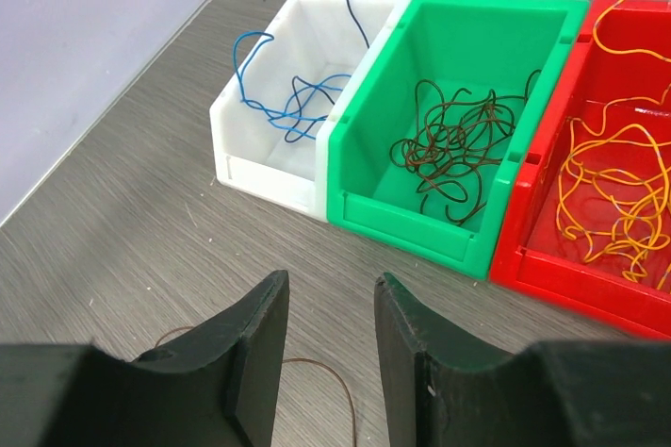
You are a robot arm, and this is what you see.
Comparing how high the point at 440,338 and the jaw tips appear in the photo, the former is lower.
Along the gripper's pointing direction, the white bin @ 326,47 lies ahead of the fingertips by 12.3 in.
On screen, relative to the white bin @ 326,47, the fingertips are lower.
